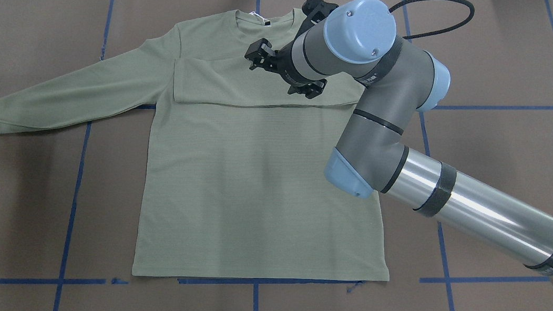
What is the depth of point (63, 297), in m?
0.739
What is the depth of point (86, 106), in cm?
89.3
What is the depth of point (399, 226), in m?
0.798
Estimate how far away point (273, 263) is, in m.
0.765
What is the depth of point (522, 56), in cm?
96.1
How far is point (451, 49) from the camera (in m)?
0.969
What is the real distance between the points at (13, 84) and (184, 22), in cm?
45.0
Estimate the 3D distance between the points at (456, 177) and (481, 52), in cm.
64.6
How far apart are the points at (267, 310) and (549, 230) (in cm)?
49.8
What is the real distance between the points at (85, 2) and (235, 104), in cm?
52.4
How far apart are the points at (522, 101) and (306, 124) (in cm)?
54.2
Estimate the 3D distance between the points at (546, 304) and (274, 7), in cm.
93.4
